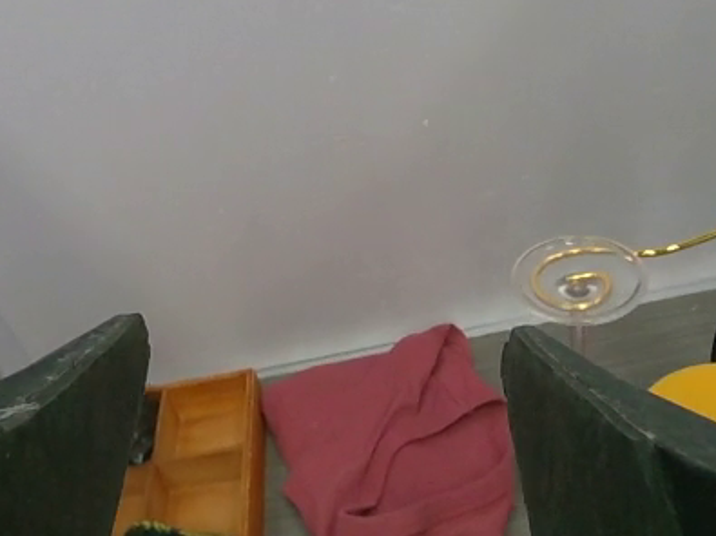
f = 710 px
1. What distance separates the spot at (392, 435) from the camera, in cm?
60.7 cm
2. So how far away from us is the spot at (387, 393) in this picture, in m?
0.641 m
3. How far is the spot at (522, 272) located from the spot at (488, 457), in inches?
9.8 in
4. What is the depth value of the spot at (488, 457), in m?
0.593 m
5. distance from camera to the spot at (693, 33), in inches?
22.4 in
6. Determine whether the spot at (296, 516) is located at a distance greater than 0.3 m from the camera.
yep
